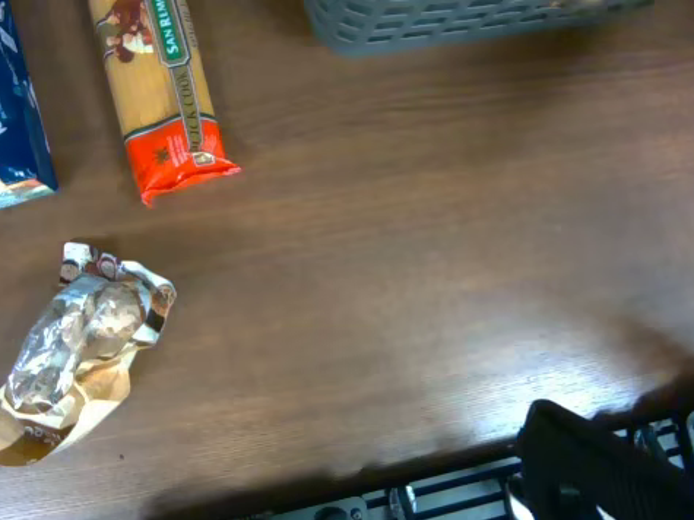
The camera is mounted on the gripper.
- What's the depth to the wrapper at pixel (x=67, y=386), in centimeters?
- That's 35.8 centimeters.
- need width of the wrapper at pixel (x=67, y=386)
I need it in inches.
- Roughly 3.5 inches.
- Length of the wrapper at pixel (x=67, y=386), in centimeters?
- 18.0 centimeters.
